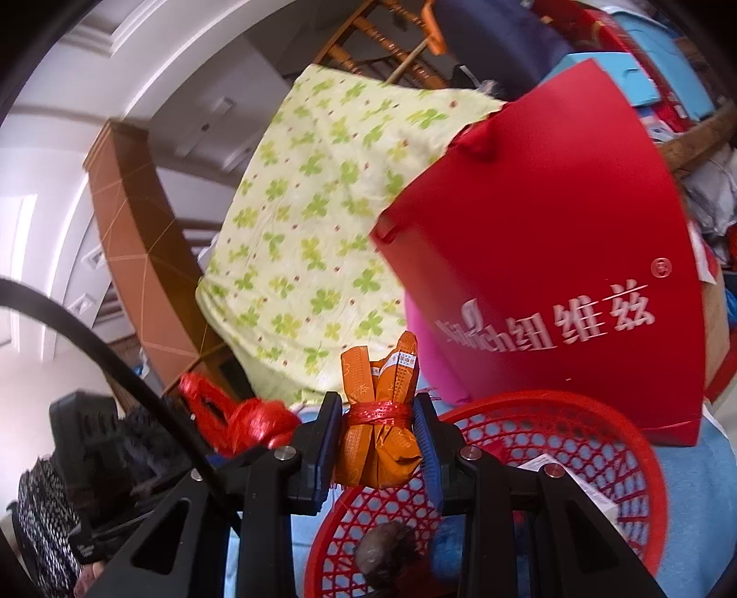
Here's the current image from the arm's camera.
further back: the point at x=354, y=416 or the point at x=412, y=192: The point at x=412, y=192.
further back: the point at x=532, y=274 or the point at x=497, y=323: The point at x=497, y=323.
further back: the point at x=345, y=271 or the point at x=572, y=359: The point at x=345, y=271.
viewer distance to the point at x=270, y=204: 113.5 cm.
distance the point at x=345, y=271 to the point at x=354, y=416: 103.9 cm.
